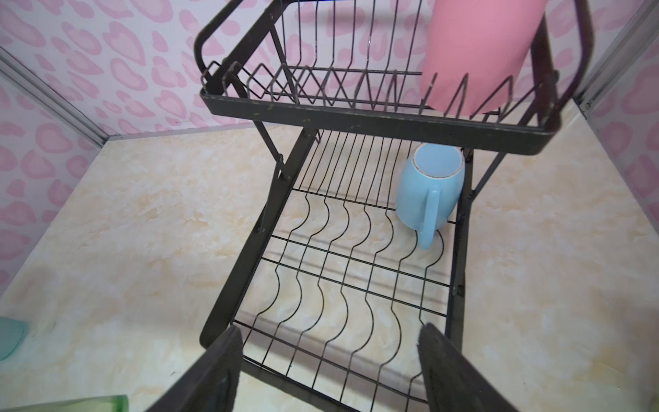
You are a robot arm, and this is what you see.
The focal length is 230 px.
Q: how far away is the spot at (322, 237) from the camera in this shot
A: 37.3 centimetres.
Q: how far is the spot at (111, 178) from the light blue mug at pixel (428, 192) in real life
A: 71.3 centimetres.
Q: By how much does the camera's distance to the spot at (570, 224) exceed its distance to the light blue mug at pixel (428, 192)?
A: 6.5 centimetres.
Q: Tell me how far into the scene the spot at (271, 149) sits, measured from the camera.
A: 33.2 centimetres.
Q: How big is the depth gap between the spot at (84, 164) and the spot at (194, 98)?
A: 9.6 centimetres.
Q: Along the viewing direction, how far away is the spot at (553, 222)?
A: 34.3 centimetres.
Q: Find the distance between the spot at (111, 178) and the camera.
A: 56.3 centimetres.
